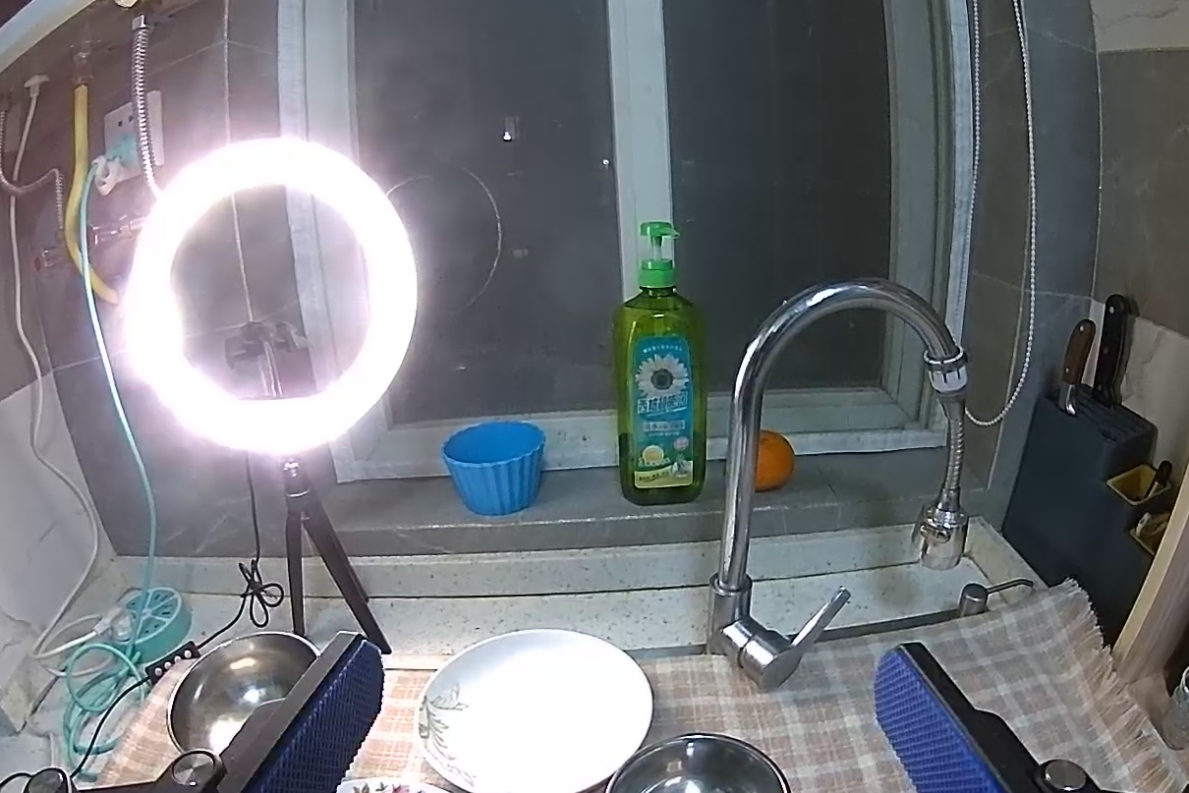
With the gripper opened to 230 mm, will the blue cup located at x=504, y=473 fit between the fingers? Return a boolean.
True

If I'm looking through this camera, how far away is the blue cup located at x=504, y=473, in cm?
Roughly 60.1 cm

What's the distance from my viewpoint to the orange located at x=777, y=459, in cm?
Roughly 62.7 cm

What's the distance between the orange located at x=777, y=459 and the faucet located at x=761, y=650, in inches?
Roughly 9.4 in

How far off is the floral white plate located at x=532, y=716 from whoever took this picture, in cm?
Roughly 45.0 cm

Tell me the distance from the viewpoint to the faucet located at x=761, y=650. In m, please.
Roughly 0.453 m

